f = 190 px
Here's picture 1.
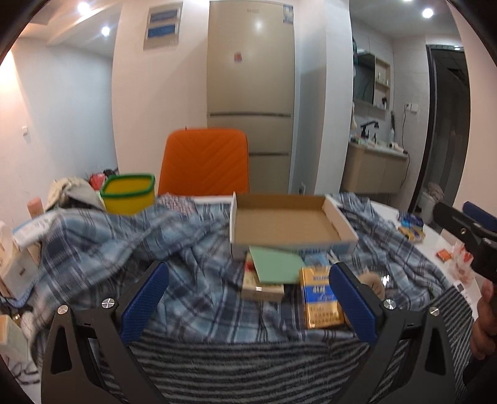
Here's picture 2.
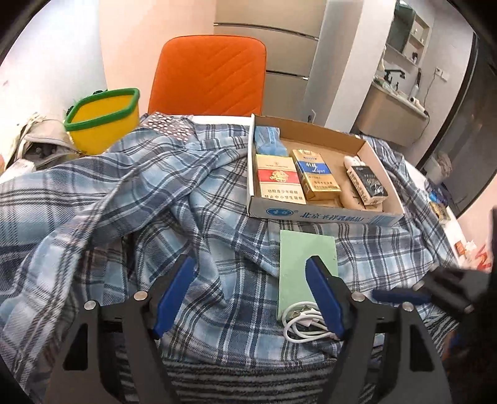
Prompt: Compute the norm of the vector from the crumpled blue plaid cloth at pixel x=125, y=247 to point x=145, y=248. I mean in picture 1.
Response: 71mm

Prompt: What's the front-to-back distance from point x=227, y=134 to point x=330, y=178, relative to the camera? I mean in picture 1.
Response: 668mm

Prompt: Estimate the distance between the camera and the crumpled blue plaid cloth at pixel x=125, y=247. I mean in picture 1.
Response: 172mm

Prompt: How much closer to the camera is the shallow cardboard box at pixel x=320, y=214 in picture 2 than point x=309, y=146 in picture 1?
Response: 1174mm

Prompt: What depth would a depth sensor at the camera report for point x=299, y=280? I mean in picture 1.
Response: 249mm

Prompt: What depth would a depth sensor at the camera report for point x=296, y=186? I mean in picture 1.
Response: 1722mm

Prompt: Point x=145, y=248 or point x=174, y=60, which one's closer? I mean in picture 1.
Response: point x=145, y=248

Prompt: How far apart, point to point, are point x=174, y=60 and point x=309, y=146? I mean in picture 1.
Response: 1322mm

